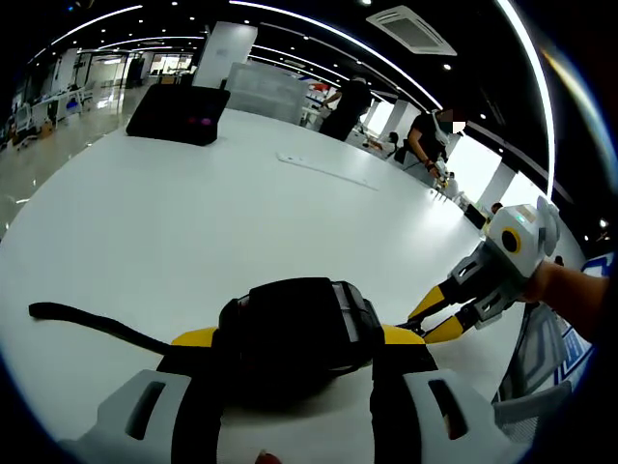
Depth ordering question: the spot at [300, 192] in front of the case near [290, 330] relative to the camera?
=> No
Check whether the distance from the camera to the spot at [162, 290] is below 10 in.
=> Yes
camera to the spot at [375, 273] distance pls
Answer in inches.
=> Its depth is about 10.1 in.
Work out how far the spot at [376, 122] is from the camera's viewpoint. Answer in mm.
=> Approximately 5413 mm.
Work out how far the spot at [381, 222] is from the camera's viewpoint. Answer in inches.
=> 15.5 in from the camera.
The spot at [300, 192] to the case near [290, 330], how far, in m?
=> Around 0.300 m.
